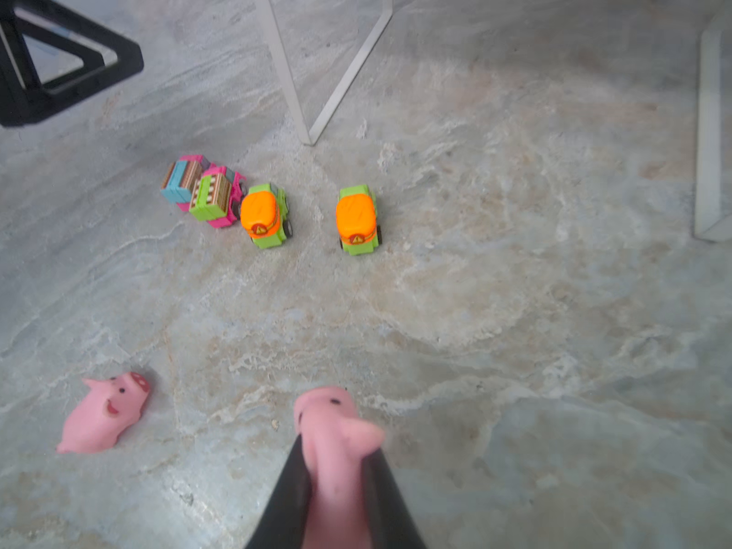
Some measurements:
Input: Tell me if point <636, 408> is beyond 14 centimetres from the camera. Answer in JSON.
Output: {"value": true}
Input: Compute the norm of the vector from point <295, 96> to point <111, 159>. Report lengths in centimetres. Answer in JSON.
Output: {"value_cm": 22.3}
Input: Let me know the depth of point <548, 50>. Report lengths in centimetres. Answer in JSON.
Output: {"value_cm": 30.3}
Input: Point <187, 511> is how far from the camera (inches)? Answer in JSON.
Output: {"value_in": 6.5}
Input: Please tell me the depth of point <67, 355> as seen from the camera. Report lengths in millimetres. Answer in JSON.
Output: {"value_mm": 209}
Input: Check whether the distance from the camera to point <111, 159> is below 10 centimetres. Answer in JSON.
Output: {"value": false}
